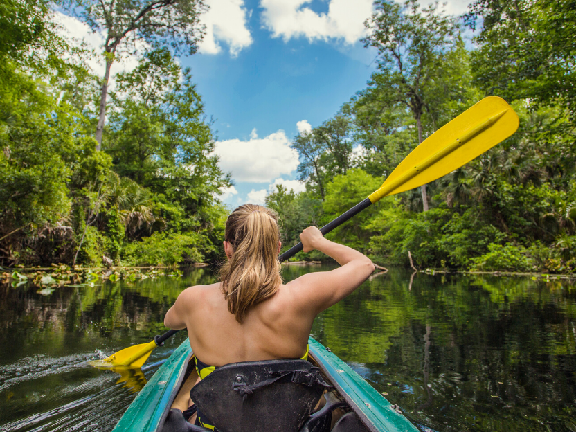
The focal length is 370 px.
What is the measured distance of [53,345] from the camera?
4.08 m

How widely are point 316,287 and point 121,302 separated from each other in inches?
273

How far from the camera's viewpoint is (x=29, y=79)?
9015mm

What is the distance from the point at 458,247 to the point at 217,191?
14354 millimetres

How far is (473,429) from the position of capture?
2.44m

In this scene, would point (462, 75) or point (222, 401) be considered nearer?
point (222, 401)

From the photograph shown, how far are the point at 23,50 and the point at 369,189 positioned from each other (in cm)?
2199

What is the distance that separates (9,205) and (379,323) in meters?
9.24

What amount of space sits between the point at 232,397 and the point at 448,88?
1996 centimetres

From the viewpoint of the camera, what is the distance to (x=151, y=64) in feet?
57.1

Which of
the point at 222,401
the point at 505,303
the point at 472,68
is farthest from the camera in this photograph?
the point at 472,68

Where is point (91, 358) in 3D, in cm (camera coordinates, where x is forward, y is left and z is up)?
(376, 207, -149)

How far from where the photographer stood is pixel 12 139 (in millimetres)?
9303

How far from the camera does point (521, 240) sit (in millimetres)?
14951

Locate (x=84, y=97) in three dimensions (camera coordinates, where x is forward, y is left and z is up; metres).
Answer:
(25.86, 14.80, 8.59)

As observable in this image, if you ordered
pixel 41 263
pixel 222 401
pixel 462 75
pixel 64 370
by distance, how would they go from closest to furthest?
pixel 222 401 → pixel 64 370 → pixel 41 263 → pixel 462 75

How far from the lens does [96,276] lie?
11344 mm

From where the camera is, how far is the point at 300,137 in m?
37.9

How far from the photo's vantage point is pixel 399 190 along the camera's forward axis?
2.94 meters

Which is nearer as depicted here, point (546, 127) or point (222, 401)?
point (222, 401)

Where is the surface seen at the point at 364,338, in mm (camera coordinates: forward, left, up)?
(4810, -984, -1584)

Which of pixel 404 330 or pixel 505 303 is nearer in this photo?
pixel 404 330

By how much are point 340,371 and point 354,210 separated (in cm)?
114
